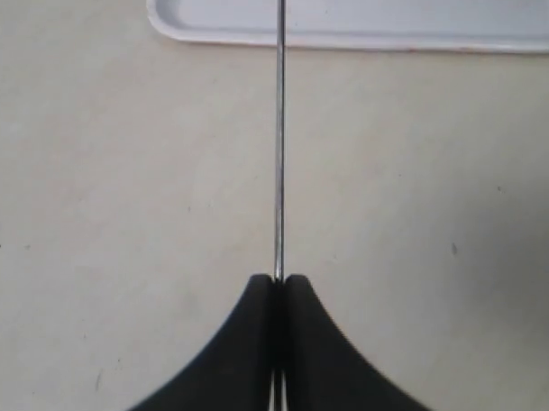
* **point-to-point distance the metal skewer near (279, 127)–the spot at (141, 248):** 97 mm
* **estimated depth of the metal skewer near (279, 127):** 243 mm
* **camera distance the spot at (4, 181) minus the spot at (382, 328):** 46 mm
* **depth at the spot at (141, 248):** 231 mm
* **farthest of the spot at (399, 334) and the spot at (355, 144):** the spot at (355, 144)
